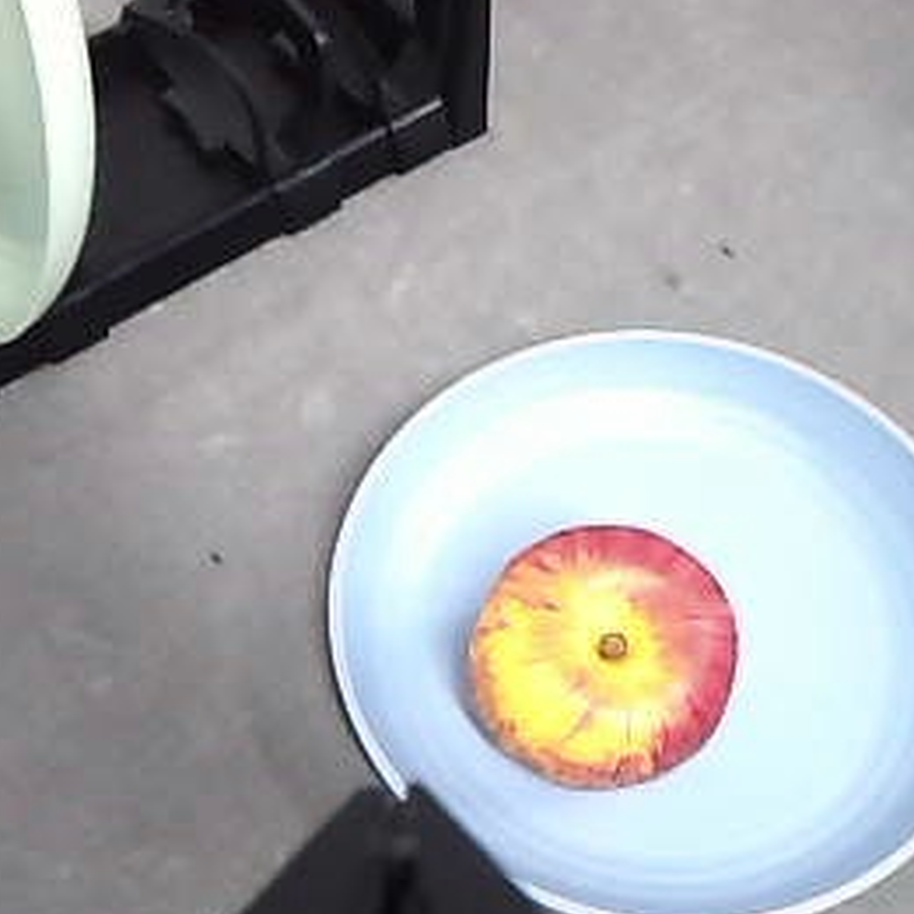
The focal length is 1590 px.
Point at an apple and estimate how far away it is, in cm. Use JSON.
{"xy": [600, 653], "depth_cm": 45.2}
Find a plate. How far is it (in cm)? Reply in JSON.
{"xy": [842, 548], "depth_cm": 49.9}
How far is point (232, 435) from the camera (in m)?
0.54
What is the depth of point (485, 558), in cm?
50.3
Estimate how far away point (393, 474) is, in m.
0.50
